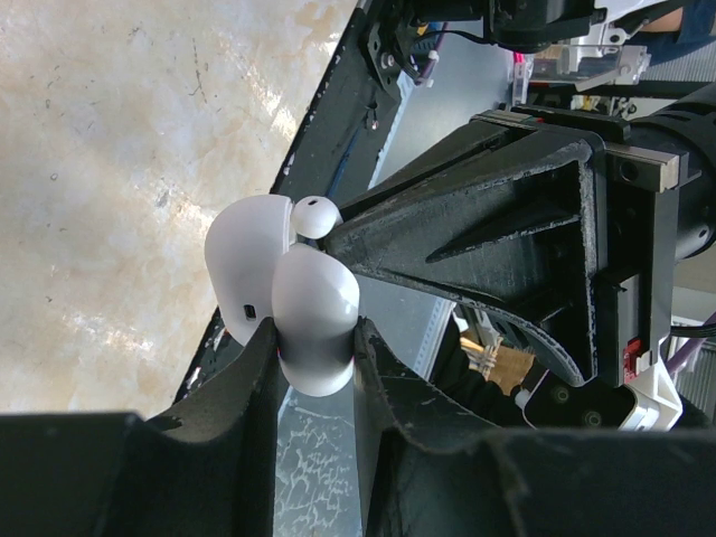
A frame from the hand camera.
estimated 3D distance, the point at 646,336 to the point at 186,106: 230 mm
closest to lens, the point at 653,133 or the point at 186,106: the point at 653,133
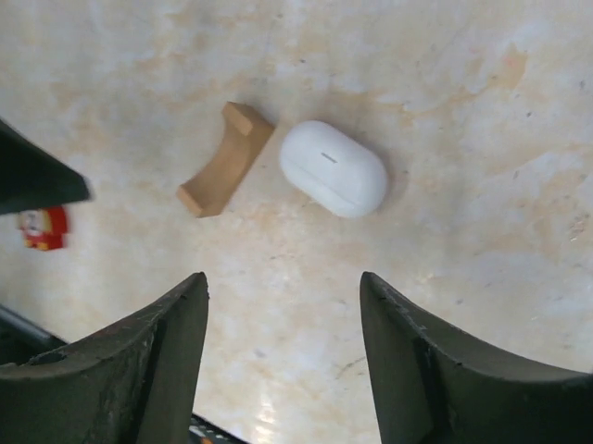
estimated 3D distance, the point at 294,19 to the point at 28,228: 312 mm
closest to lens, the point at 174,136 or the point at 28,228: the point at 174,136
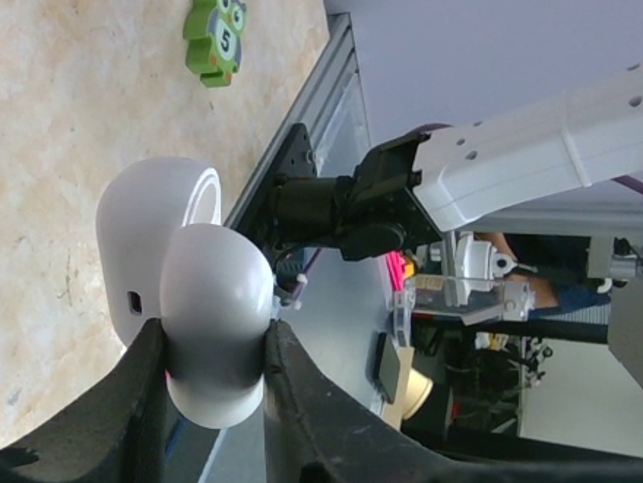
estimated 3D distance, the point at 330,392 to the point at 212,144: 400 mm
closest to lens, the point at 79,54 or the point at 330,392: the point at 330,392
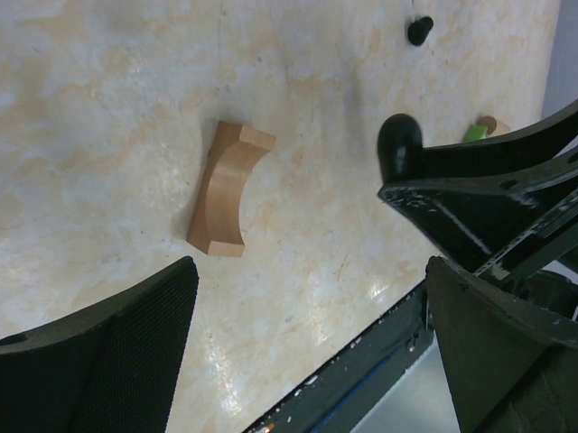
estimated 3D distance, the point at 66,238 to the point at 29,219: 18 mm
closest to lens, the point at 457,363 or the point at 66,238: the point at 457,363
